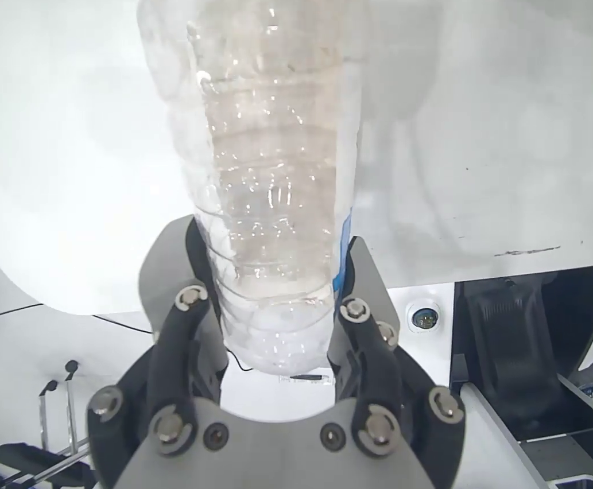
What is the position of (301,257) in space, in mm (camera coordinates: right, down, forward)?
(2, 5, 94)

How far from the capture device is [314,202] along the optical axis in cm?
8.7

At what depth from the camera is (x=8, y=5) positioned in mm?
98

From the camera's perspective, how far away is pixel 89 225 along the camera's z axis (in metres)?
0.162

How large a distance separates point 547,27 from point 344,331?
14.4 centimetres

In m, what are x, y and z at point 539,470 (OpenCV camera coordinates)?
(0.502, 0.463, 0.530)

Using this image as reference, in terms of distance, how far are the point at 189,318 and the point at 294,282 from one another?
0.037 m

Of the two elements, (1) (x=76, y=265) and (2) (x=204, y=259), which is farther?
(1) (x=76, y=265)

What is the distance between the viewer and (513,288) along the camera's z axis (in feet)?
2.087

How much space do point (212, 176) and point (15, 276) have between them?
0.729ft

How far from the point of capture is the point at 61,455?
3.428 feet

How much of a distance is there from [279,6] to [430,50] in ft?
0.259

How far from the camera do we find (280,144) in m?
0.078

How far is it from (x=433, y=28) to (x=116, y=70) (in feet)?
0.447

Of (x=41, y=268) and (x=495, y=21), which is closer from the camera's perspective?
(x=495, y=21)

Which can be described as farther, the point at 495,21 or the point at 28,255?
the point at 28,255

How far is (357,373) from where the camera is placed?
0.238 feet

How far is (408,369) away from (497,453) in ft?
2.235

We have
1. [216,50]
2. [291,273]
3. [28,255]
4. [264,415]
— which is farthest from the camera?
[264,415]

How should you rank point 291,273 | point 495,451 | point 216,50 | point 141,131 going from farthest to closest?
1. point 495,451
2. point 141,131
3. point 291,273
4. point 216,50

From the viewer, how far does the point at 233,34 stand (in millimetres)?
64

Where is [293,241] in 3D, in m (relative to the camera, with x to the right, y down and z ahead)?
(-0.001, -0.001, 0.091)

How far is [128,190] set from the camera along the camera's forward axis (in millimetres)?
148
